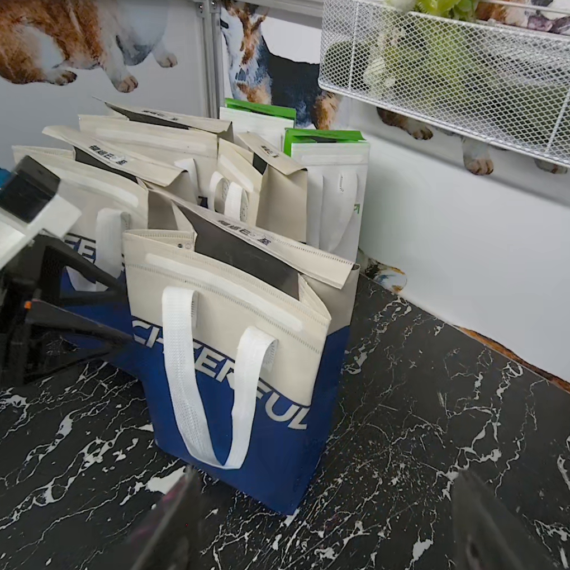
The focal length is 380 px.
How far ahead of your fingertips is the white handle seen at 185,378, counting only the way the gripper faces?
0.176 metres
Relative to my fingertips, how far to the side is the white handle seen at 185,378?
left: 0.120 metres
